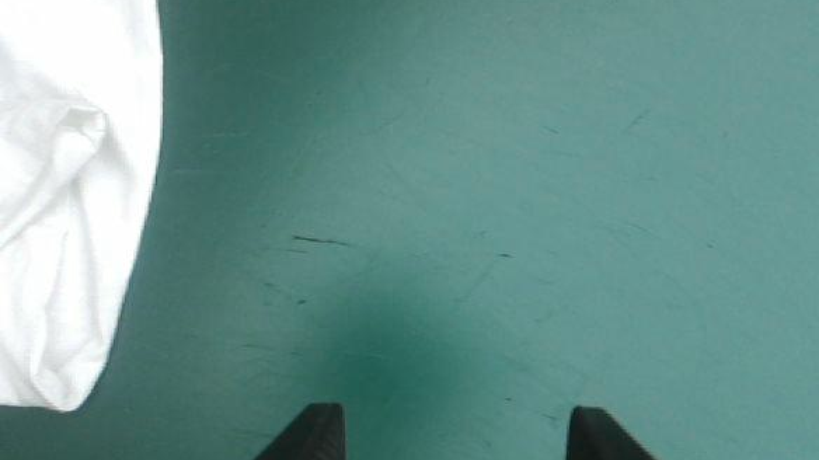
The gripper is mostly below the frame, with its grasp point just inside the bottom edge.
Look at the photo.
- What lateral and vertical jog brings the TCP onto the line toward the T-shirt at (65, 181)?
(A) right: 14 cm, up: 2 cm
(B) left: 14 cm, up: 2 cm
- (B) left: 14 cm, up: 2 cm
- How far away from the viewer does the T-shirt at (65, 181) sit?
(A) 43 cm
(B) 24 cm
- (B) 24 cm
